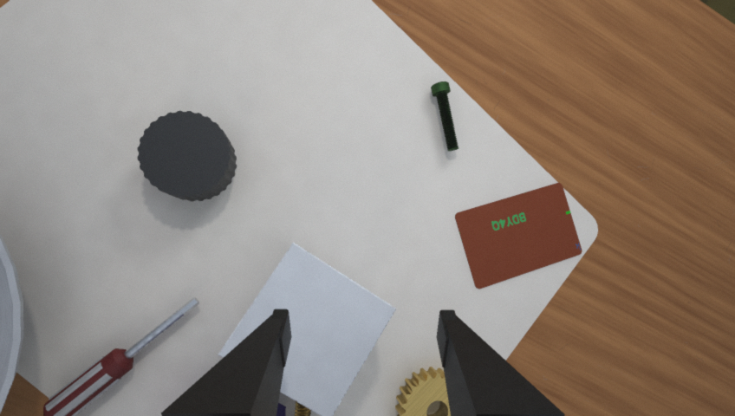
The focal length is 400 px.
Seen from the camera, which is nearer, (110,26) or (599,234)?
(110,26)

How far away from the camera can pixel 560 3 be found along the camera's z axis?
0.304m

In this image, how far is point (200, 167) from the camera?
0.729 ft

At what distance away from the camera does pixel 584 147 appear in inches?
11.73

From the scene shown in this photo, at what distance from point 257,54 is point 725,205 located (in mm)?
371

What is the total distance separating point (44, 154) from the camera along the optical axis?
0.762ft

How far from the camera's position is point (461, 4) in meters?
0.289

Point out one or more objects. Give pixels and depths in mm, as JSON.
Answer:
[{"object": "card", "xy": [517, 235], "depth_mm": 281}, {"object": "screwdriver", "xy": [105, 372], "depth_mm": 215}, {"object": "block", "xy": [318, 328], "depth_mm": 193}, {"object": "cap", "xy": [187, 156], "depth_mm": 221}, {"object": "gear", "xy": [423, 393], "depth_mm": 246}, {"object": "bolt", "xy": [445, 113], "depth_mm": 270}]

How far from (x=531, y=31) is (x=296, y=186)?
0.683 feet

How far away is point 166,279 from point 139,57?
5.36 inches

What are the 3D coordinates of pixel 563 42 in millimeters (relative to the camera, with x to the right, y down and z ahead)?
(148, -124, 302)

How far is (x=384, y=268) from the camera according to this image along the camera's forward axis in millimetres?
263

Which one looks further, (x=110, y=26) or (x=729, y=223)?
(x=729, y=223)

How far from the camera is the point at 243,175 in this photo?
0.252 metres

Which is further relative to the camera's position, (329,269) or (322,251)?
(322,251)

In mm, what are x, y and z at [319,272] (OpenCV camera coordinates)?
(-23, 31, 195)

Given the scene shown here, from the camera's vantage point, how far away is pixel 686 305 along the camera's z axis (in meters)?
0.303

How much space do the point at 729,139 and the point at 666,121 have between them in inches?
2.37
